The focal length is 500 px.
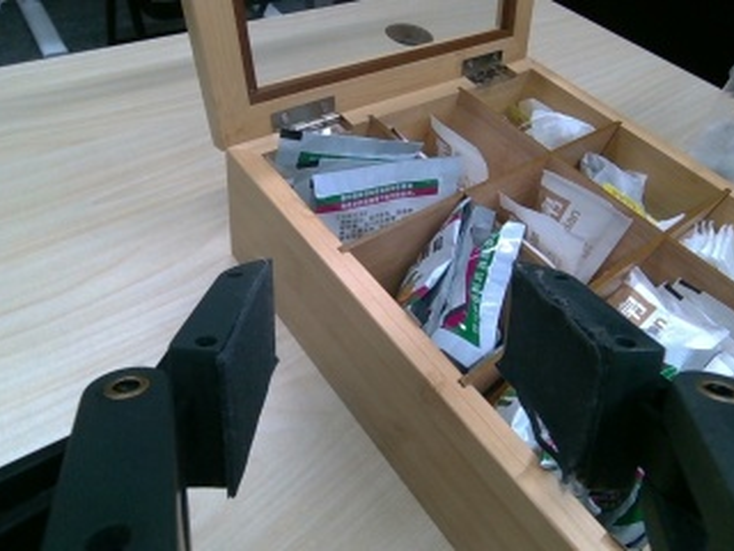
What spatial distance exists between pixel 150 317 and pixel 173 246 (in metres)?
0.050

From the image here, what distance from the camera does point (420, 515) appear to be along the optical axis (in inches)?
8.35

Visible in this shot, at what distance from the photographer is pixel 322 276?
20.2cm

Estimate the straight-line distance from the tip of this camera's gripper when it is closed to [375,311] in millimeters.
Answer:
71

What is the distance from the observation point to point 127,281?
0.261 m

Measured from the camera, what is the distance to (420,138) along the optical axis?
11.57 inches

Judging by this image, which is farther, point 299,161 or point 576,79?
point 576,79

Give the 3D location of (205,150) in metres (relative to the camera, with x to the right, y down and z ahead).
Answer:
(-0.113, -0.087, 0.341)

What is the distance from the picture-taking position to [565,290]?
0.092 m

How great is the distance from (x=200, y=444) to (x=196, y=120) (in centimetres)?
33.5

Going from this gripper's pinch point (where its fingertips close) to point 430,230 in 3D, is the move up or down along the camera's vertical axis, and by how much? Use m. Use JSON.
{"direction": "up", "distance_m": 0.027}

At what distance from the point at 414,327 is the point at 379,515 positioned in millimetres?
88

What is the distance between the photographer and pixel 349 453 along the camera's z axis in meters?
0.224

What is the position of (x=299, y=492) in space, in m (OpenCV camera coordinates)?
(-0.029, 0.092, 0.210)

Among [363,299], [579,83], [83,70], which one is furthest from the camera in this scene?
[579,83]

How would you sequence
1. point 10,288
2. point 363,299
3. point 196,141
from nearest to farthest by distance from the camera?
point 363,299, point 10,288, point 196,141

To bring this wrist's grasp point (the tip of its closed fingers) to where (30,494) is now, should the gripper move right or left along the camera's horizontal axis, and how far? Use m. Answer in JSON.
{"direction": "left", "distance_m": 0.049}

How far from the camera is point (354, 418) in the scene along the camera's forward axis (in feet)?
0.770

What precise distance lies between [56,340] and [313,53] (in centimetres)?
19.1

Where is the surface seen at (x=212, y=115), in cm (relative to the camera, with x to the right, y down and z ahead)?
(-7.1, -7.4, 22.6)

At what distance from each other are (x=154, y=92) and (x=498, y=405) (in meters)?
0.341

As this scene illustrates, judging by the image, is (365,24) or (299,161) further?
(365,24)

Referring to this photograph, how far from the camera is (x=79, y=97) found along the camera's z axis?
0.357 m

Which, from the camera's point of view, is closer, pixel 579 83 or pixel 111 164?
pixel 111 164

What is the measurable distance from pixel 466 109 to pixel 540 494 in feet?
0.722

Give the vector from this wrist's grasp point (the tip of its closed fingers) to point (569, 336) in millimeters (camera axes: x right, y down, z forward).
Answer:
(27, 4, -31)

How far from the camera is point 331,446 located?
22.4 centimetres
